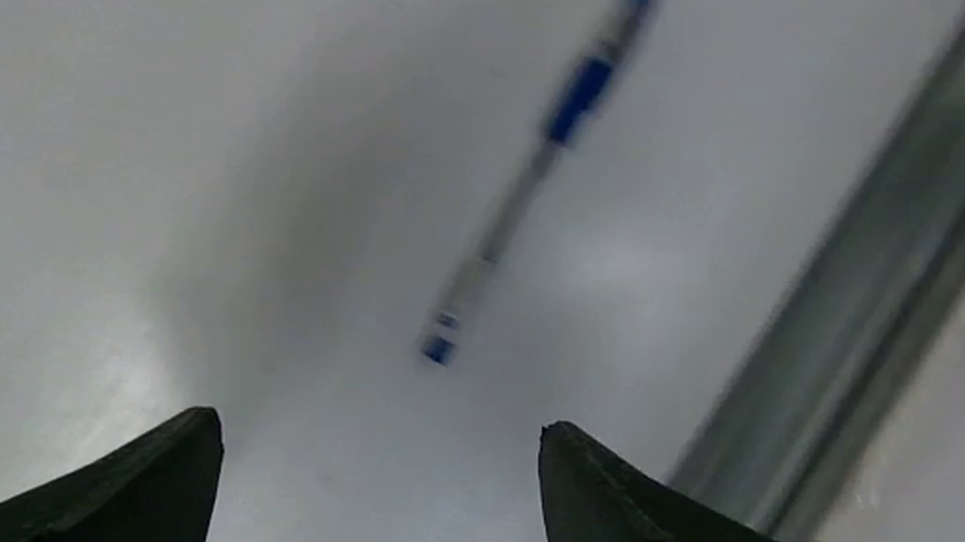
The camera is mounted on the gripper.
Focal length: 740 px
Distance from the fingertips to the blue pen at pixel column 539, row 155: 14.3 centimetres.
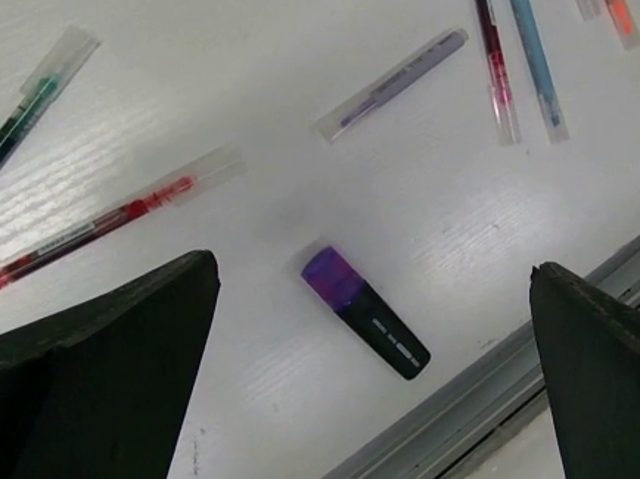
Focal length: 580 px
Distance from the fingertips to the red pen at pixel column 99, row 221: 22.0 centimetres.
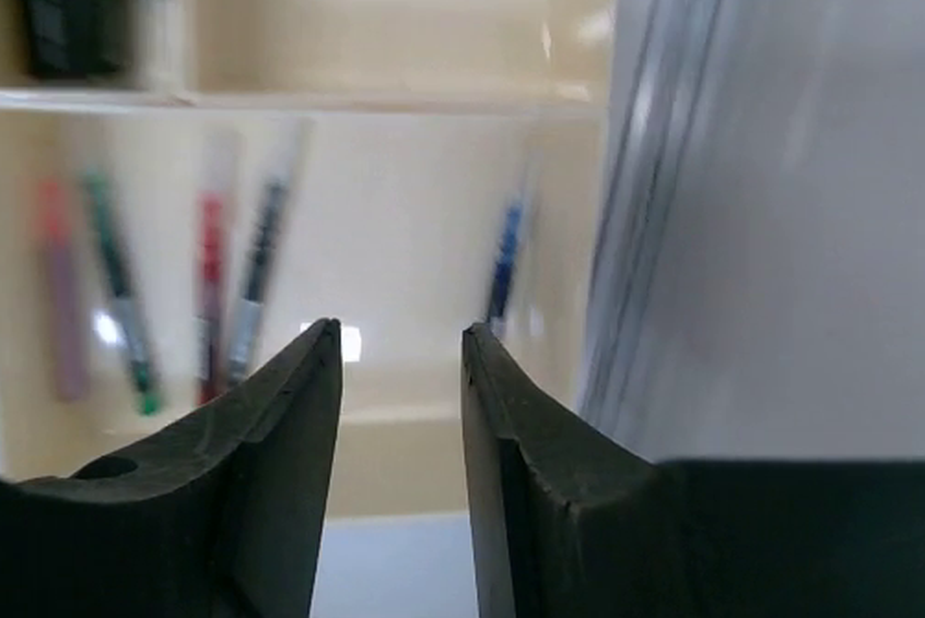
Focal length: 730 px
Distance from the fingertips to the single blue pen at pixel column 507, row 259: 19.8 centimetres.
